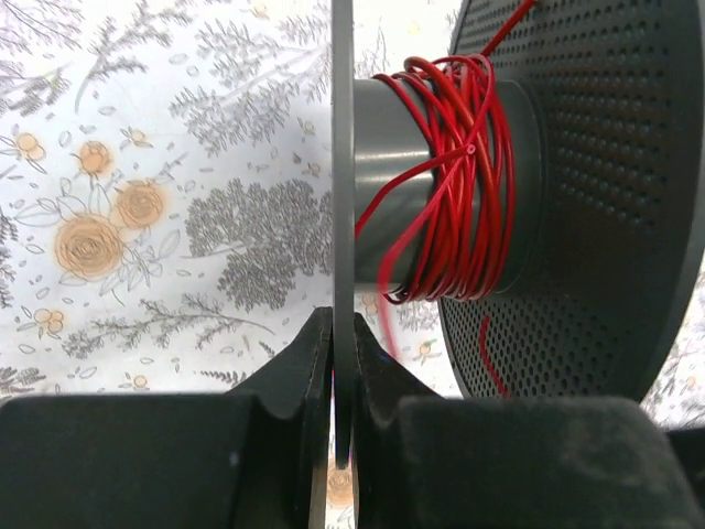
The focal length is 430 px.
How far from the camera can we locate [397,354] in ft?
1.045

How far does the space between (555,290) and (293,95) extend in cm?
23.2

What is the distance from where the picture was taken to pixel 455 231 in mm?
126

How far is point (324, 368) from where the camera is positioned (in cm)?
9.8

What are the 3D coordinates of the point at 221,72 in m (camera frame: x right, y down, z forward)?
(-0.080, -0.129, 0.282)

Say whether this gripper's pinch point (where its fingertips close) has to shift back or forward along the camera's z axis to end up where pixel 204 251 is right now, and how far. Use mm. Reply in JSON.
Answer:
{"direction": "forward", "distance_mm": 137}

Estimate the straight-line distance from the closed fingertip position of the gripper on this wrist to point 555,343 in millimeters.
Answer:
67

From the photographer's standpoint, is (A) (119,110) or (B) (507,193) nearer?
(B) (507,193)

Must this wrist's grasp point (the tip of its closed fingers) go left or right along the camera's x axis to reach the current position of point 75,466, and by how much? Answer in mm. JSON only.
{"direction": "left", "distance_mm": 18}

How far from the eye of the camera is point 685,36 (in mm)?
82

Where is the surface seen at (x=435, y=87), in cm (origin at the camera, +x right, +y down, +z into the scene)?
(2.8, -5.6, 13.2)

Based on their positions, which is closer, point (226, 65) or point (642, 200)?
point (642, 200)

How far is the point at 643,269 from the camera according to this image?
0.089m

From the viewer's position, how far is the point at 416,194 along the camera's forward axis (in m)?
0.127

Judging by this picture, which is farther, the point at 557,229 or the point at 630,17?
the point at 557,229

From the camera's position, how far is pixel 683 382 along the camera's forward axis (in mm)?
374

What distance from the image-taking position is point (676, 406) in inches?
14.72

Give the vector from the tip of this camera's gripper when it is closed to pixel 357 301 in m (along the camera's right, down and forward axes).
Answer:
(0.011, 0.005, 0.159)

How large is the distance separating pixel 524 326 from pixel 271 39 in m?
0.254

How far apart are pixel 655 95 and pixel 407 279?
0.080 m

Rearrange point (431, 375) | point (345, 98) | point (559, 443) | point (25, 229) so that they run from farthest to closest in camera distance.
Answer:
point (431, 375)
point (25, 229)
point (345, 98)
point (559, 443)

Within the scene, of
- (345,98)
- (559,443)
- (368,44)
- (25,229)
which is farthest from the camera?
(368,44)

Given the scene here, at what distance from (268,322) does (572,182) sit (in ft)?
0.735

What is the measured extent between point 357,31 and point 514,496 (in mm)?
325

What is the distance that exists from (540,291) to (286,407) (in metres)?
0.089

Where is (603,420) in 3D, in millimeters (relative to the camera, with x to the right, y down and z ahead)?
(20, 12, 33)

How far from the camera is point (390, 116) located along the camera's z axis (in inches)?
5.19
